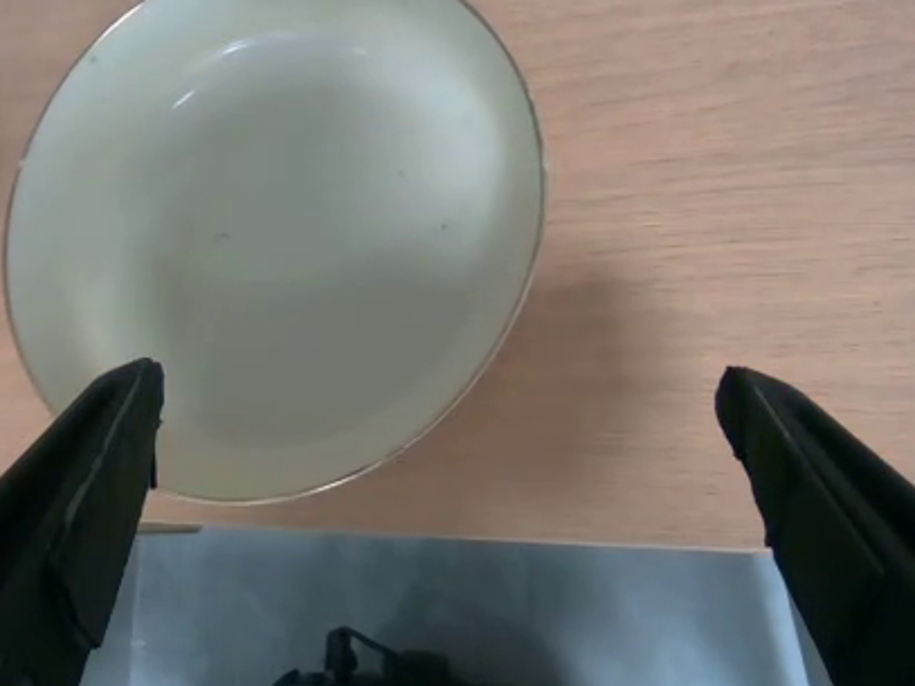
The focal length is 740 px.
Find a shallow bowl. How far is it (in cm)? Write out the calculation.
Position in the image: (273, 226)
Edge pixels: (5, 253), (538, 253)
Apparent span = 538 - 5 = 533 px
Physical span ≈ 14.8 cm
Distance = focal length * physical span / apparent span = 740 * 14.8 / 533 = 20.5 cm
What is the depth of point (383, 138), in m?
0.223
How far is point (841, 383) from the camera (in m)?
0.179
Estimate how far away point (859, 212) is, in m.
0.187
